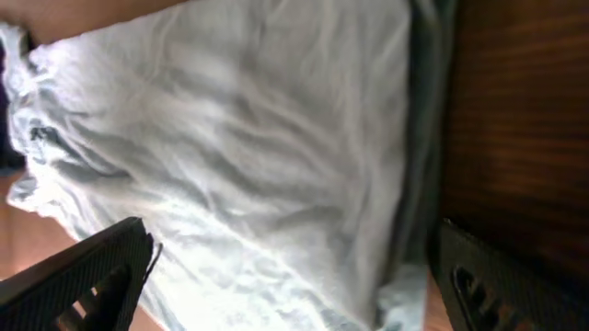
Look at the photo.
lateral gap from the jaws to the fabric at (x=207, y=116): Left: 5 cm
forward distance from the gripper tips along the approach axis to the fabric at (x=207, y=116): 9 cm
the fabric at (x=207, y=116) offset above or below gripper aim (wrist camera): Up: 3 cm
